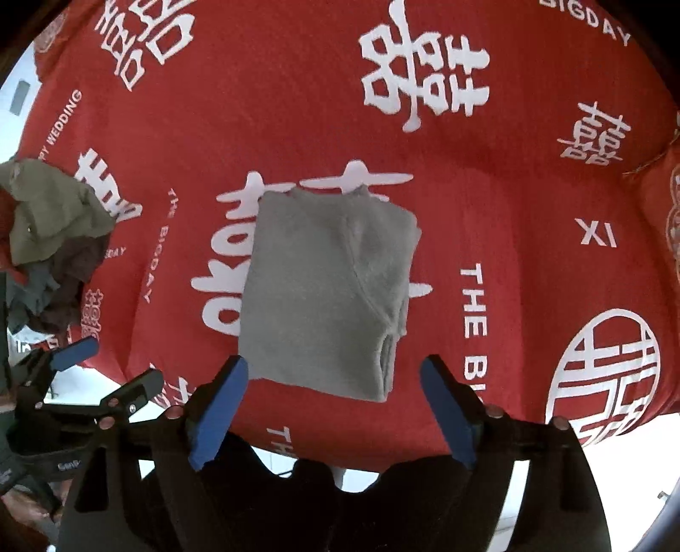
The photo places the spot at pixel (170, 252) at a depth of 50.0 cm.
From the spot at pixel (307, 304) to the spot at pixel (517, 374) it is 31.0 cm.
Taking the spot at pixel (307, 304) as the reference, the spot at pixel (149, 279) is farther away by 18.8 cm.
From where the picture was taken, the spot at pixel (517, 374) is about 28.9 cm away.
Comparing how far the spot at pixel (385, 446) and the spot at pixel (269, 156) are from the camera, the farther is the spot at pixel (269, 156).
